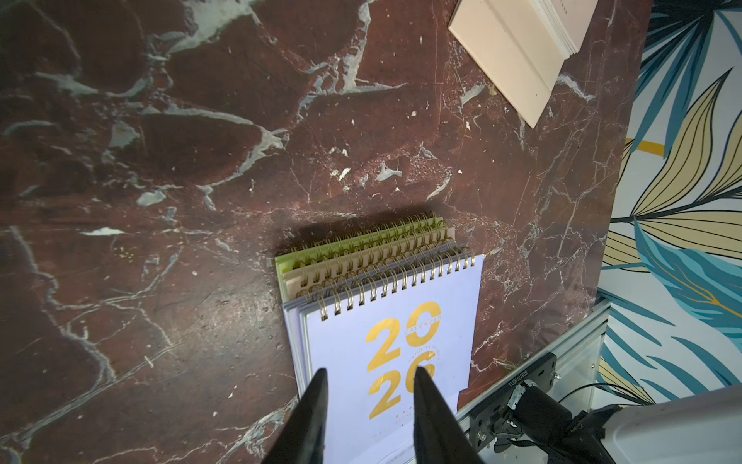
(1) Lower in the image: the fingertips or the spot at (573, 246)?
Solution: The fingertips are lower in the image.
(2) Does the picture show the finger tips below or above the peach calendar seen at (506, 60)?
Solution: The finger tips appear below the peach calendar seen at (506, 60) in the picture.
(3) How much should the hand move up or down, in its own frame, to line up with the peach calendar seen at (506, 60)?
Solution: The TCP, moving up or down in gripper coordinates to center on the peach calendar seen at (506, 60), needs to go 11.2cm up.
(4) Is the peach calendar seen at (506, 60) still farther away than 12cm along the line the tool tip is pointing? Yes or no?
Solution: yes
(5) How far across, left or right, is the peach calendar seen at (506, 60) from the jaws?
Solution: Relative to the jaws, the side-to-side position of the peach calendar seen at (506, 60) is 13.1cm right.
